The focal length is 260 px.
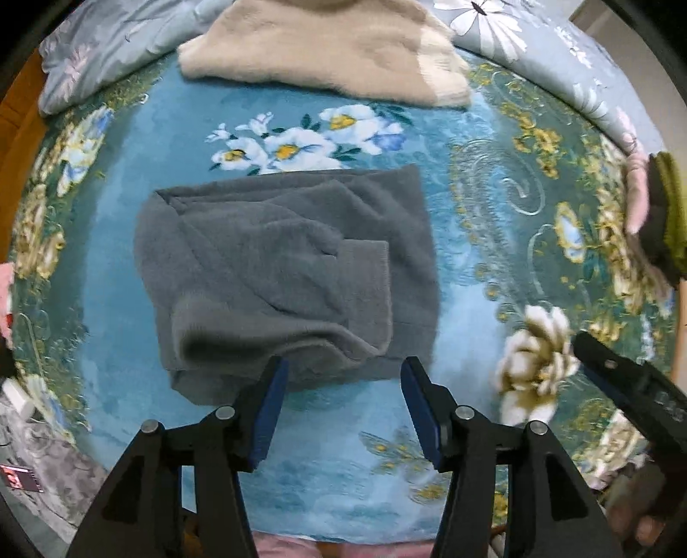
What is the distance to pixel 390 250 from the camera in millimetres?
266

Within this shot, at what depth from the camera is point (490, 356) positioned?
0.901 feet

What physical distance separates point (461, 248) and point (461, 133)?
0.535 ft

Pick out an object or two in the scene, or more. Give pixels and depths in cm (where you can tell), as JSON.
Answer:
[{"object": "folded beige garment", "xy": [326, 52]}, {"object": "blue floral blanket", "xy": [494, 193], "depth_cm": 29.2}, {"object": "grey sweater", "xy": [279, 275]}]

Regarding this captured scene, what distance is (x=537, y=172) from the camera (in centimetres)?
30.1

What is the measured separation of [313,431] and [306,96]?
42.0 centimetres

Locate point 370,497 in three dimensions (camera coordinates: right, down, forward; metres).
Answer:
(0.036, 0.257, 0.259)

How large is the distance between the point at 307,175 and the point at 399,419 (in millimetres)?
291

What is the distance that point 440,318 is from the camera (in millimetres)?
276

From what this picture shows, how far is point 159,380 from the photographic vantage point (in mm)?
260

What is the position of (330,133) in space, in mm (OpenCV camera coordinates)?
(-15, -197, 281)

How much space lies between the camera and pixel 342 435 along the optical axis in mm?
266

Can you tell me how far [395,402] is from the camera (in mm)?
269

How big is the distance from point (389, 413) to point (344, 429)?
0.052 meters

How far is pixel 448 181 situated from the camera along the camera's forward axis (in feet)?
0.940
